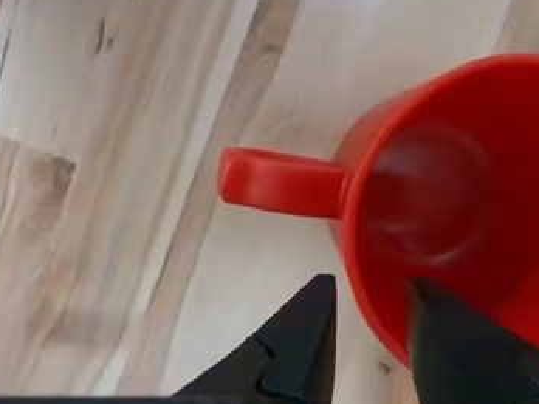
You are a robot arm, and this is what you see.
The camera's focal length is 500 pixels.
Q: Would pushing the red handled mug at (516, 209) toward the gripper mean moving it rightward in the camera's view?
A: no
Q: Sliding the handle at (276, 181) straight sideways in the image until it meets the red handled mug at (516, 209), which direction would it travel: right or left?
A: right
